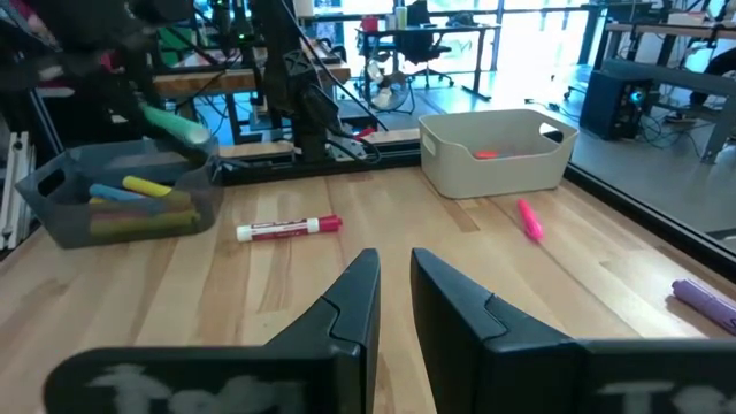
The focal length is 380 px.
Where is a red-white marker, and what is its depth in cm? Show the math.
Position in the image: (286, 230)
Edge pixels: (236, 234), (341, 222)
Span in the image = sqrt((341 - 236)**2 + (234 - 222)**2) = 106 px
Physical span ~ 12.0 cm
Distance = focal length * physical span / span in the image = 380 * 12.0 / 106 = 43.0 cm
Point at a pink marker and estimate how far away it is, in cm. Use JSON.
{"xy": [529, 219], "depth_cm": 43.8}
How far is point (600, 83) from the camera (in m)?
3.03
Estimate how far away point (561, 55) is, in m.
4.43
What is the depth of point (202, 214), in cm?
44.6
